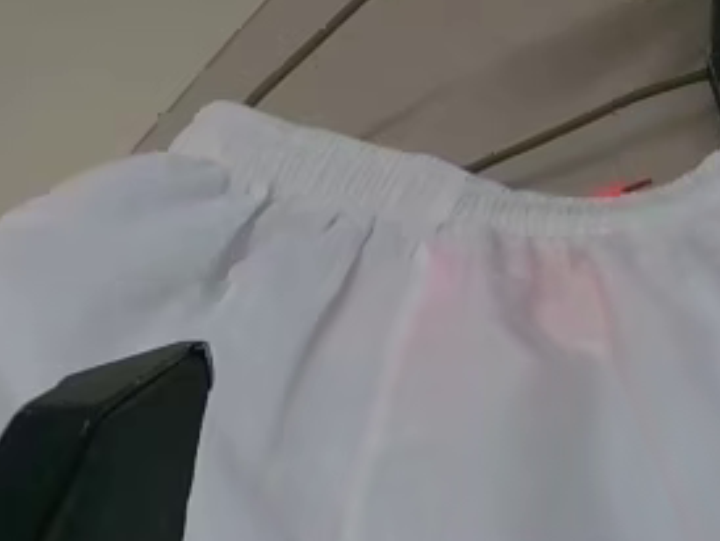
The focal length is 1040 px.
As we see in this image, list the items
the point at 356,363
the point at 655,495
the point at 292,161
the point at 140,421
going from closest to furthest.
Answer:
the point at 140,421 < the point at 655,495 < the point at 356,363 < the point at 292,161

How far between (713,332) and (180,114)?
0.30 m

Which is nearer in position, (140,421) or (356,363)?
(140,421)

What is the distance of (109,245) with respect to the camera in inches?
15.86

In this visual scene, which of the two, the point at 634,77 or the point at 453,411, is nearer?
the point at 453,411

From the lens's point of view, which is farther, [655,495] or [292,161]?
[292,161]

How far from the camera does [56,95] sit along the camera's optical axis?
1.831ft

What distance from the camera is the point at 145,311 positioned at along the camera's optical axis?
0.37 metres

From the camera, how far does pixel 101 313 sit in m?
0.38

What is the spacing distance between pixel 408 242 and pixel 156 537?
0.28m

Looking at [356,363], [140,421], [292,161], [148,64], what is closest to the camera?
[140,421]

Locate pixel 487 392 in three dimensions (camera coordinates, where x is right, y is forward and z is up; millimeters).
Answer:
(37, 300, -36)

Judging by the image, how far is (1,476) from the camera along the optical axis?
0.243 ft

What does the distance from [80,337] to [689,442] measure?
21.1 cm

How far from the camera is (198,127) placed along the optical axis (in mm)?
453

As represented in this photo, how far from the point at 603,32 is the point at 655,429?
24.6cm

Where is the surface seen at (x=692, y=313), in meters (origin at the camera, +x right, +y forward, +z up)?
(0.099, 0.302, -0.013)

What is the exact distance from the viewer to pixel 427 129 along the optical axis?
443 millimetres

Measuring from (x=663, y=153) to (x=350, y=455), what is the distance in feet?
0.57

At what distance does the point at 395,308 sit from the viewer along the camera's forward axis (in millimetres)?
339

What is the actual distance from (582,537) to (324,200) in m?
0.18

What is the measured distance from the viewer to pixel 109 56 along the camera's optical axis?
58.0 cm

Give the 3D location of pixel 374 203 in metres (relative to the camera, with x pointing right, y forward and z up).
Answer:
(0.005, 0.390, 0.025)
